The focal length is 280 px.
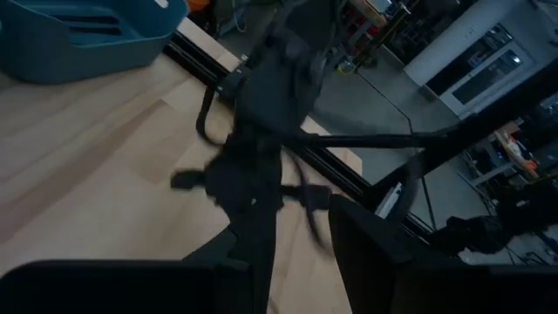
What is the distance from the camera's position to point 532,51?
498.9 cm

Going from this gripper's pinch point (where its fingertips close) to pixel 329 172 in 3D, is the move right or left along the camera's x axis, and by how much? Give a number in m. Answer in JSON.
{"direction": "right", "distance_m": 0.100}

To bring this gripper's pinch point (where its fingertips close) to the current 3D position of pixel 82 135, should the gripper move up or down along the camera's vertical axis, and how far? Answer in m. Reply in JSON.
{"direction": "up", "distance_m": 0.051}

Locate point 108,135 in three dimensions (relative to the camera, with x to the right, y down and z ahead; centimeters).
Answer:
(-23.8, -3.3, 38.7)

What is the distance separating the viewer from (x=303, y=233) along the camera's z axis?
50.2cm

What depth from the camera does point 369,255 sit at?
71 mm

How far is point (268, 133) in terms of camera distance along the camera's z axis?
24.3 cm

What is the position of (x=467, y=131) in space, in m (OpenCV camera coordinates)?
(0.348, -0.053, 0.521)

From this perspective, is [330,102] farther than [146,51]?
Yes

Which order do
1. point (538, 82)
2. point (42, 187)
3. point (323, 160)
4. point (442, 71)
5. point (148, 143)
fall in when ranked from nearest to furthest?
1. point (42, 187)
2. point (148, 143)
3. point (538, 82)
4. point (323, 160)
5. point (442, 71)

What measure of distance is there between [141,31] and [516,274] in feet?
2.082

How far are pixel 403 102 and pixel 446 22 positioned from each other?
67.01 inches

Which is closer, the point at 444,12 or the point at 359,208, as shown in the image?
the point at 359,208

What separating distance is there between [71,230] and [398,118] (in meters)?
4.565

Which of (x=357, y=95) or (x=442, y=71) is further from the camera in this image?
(x=442, y=71)

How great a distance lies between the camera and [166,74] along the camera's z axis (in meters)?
0.530

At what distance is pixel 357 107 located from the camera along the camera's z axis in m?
3.586

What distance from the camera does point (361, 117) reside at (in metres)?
3.445

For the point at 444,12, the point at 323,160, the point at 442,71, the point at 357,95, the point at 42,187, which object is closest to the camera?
the point at 42,187

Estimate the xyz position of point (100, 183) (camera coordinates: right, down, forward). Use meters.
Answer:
(-0.220, 0.029, 0.343)

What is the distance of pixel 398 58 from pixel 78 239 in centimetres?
601.3

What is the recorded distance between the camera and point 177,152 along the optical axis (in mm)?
440

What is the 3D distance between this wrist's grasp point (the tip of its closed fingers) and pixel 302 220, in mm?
422

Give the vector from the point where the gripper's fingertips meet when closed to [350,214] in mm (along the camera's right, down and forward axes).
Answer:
(11, -3, -25)

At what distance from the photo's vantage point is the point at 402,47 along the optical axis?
527.3 centimetres

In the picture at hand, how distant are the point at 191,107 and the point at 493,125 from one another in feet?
1.798

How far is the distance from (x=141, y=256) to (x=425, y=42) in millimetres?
6022
